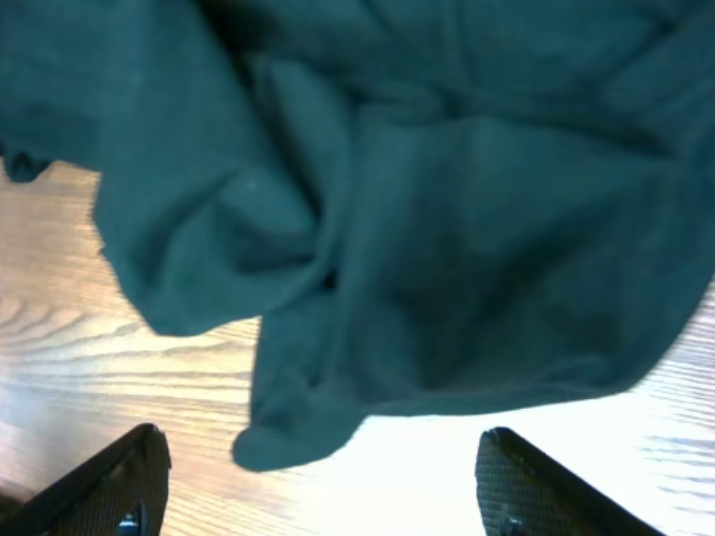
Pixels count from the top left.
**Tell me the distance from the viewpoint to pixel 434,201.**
7.3 in

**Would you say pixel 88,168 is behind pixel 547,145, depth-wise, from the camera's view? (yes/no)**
yes

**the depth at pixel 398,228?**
7.2 in

